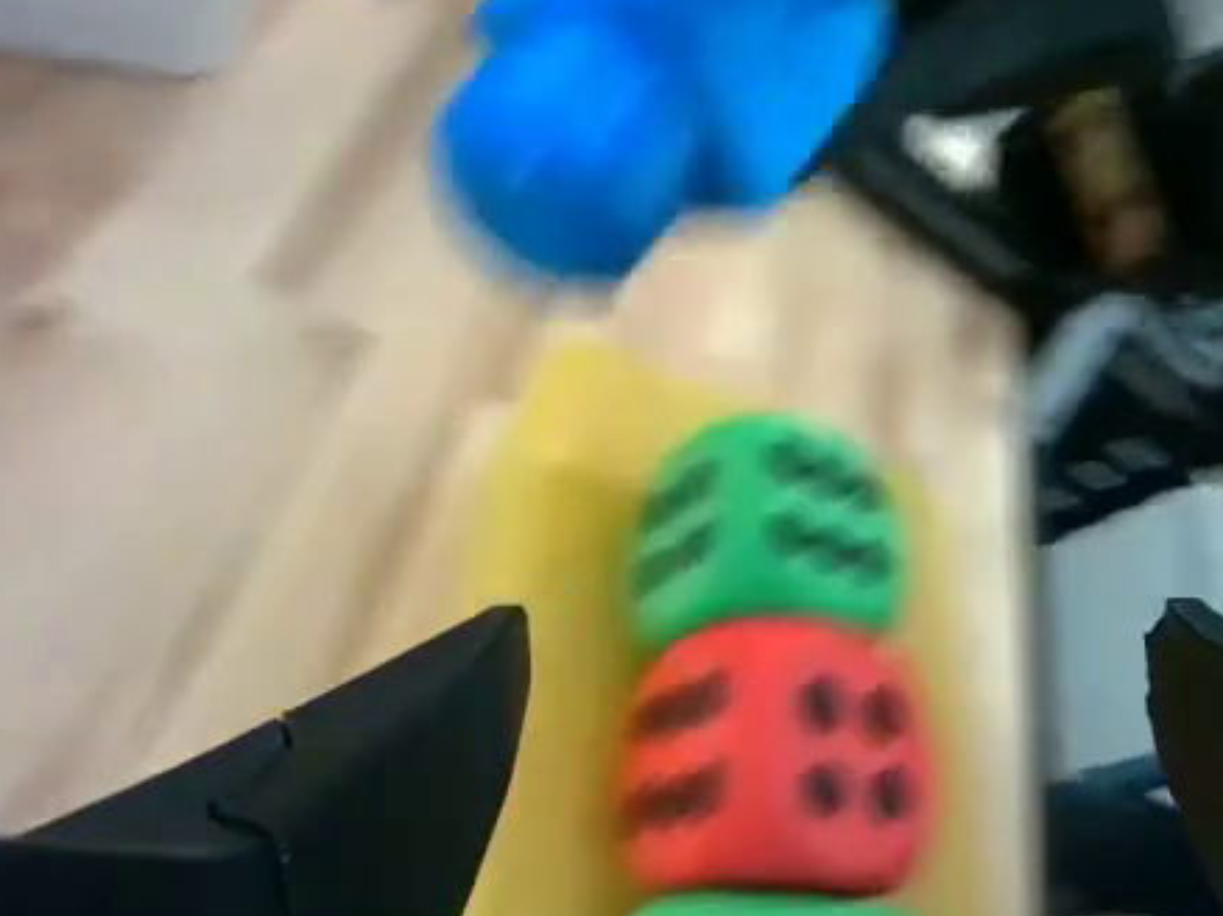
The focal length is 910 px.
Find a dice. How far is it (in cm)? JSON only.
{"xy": [772, 540], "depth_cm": 30.3}
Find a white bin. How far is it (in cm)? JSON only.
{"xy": [157, 20], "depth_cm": 30.7}
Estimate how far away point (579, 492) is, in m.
0.366
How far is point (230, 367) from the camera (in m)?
0.302
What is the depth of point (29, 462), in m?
0.256
